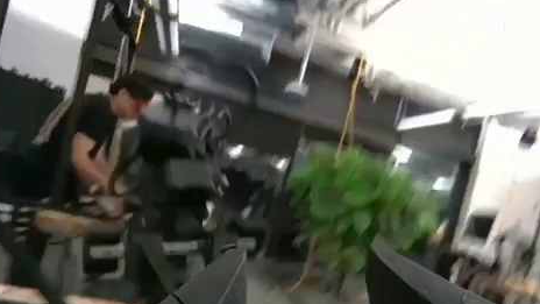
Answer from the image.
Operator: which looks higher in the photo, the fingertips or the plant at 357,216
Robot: the plant at 357,216
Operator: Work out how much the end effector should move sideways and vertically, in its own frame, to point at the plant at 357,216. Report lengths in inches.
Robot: right 3.6, down 5.6
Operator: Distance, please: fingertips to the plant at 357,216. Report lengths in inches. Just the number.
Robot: 16.1
